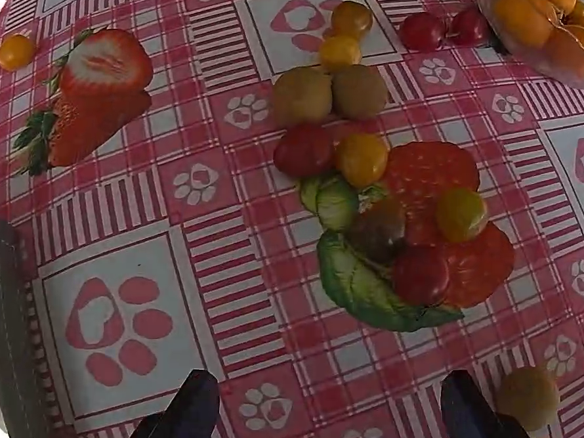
- Is the yellow tomato at [359, 158] narrow enough to fit between fingers that open to 0.4 inches? Reply YES or NO.
- NO
- where is the brown fruit at [359, 90] relative to the small red tomato at [301, 152] in camera left/right, up/down, forward/back terms?
- Right by 0.9 inches, up by 1.2 inches, forward by 0.2 inches
- To land on the yellow tomato at [359, 158], should the brown fruit at [359, 90] move up or down on screen?
- Down
- Does the small red tomato at [301, 152] measure narrower than 0.4 inches? Reply YES or NO.
- NO
